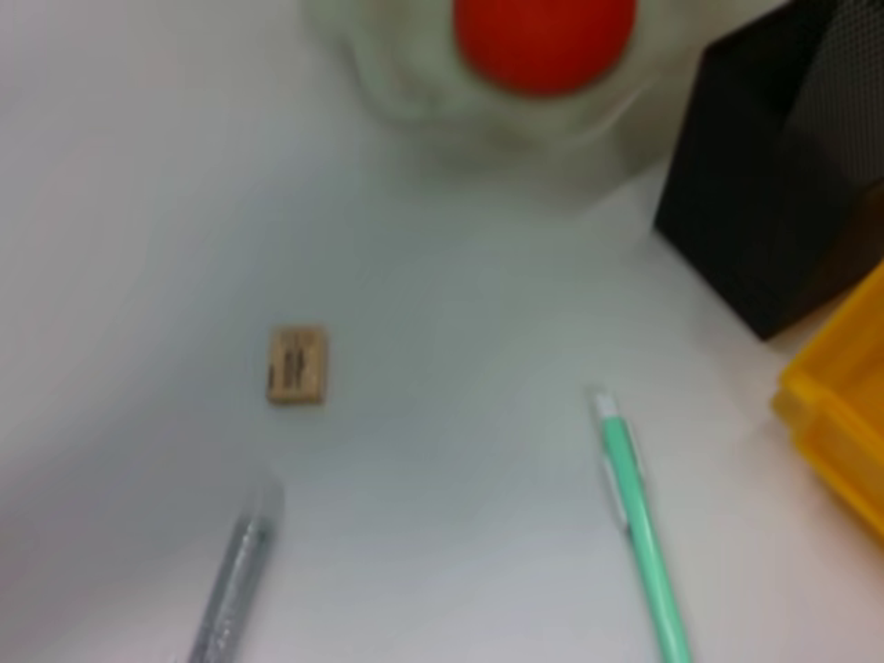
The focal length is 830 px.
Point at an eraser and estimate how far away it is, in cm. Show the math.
Position in the image: (299, 363)
Endpoints: (295, 403), (298, 324)
Size in the image = √((298 - 295)² + (403 - 324)²) = 79 px
Physical size ≈ 3.3 cm
Distance from the camera = focal length × physical size / size in the image = 830 × 3.3 / 79 = 34.7 cm
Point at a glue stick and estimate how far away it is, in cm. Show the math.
Position in the image: (234, 572)
Endpoints: (220, 568), (258, 580)
Size in the image = √((258 - 220)² + (580 - 568)²) = 40 px
Physical size ≈ 1.5 cm
Distance from the camera = focal length × physical size / size in the image = 830 × 1.5 / 40 = 31.1 cm
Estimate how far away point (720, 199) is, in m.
0.314
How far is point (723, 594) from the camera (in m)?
0.304
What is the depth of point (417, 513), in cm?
32.3
